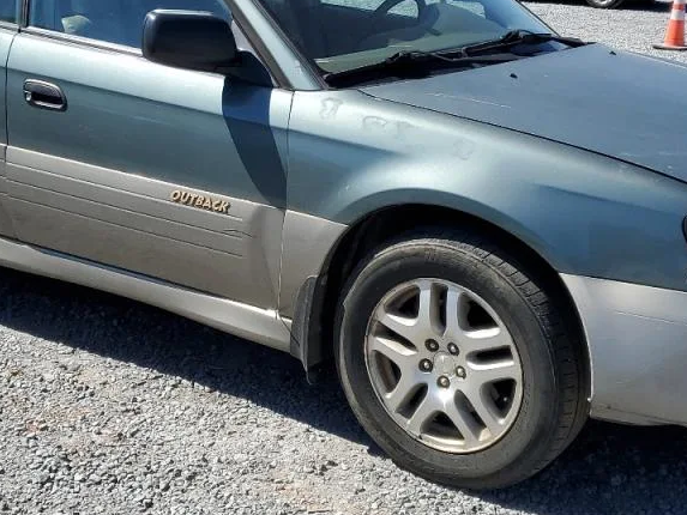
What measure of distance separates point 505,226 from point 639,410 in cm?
60

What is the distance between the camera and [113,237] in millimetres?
3979

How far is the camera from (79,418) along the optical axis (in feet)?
12.9

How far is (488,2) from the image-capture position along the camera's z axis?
4.55m

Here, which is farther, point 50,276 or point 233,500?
point 50,276

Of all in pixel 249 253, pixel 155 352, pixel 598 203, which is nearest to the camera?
pixel 598 203

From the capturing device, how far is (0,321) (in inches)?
185

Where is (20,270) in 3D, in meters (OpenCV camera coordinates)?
(-1.19, 0.04, 4.38)

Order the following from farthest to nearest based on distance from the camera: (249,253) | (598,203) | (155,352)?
(155,352), (249,253), (598,203)

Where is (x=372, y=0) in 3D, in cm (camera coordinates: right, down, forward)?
(11, -94, 431)

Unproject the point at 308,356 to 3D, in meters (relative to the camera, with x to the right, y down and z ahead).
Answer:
(-0.11, 0.30, 3.67)

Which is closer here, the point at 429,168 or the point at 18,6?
the point at 429,168

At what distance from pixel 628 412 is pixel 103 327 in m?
2.24

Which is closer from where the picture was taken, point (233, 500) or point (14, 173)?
point (233, 500)

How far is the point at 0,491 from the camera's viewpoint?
348 centimetres

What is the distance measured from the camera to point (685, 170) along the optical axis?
3199mm

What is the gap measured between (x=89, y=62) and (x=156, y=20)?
20.3 inches

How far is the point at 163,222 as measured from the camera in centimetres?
384

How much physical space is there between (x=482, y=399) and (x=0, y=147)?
6.39ft

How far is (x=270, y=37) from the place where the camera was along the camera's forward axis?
12.2ft

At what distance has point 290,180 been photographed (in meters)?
3.56

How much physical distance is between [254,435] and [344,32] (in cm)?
136

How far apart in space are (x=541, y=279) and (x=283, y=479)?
0.99 m
